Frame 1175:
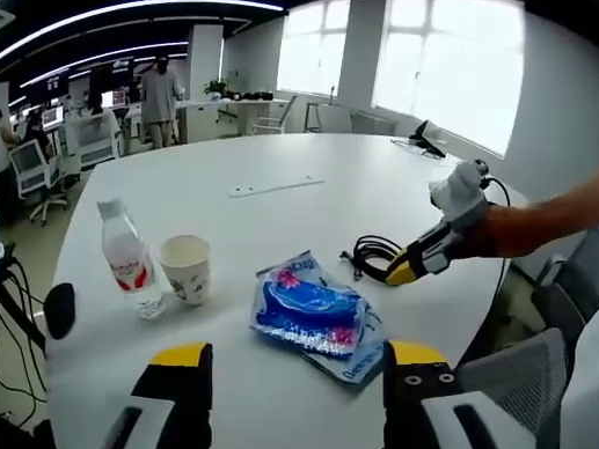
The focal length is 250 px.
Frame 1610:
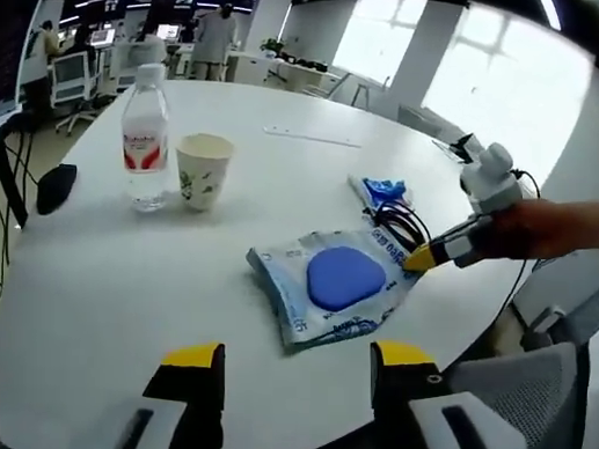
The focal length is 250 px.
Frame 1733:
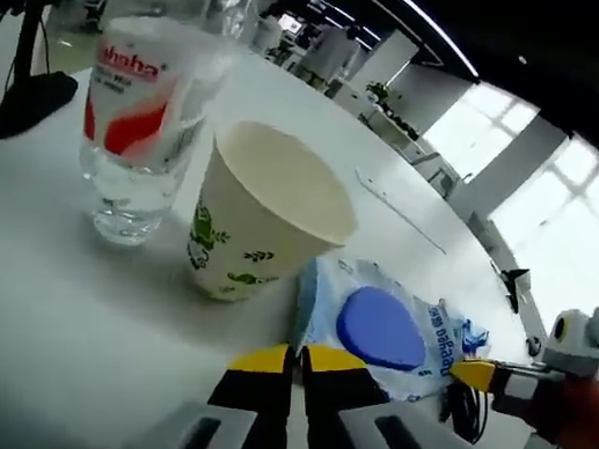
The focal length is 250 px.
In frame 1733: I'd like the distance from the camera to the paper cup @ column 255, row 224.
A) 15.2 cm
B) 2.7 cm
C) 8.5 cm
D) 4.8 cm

C

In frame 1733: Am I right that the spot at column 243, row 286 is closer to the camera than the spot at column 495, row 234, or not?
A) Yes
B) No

A

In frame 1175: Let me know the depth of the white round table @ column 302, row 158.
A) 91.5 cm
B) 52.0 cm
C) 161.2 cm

A

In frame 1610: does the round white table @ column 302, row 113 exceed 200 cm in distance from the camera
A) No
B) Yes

A

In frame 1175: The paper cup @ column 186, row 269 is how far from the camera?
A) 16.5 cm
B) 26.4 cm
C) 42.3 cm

B

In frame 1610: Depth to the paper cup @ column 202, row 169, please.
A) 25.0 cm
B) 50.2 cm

A

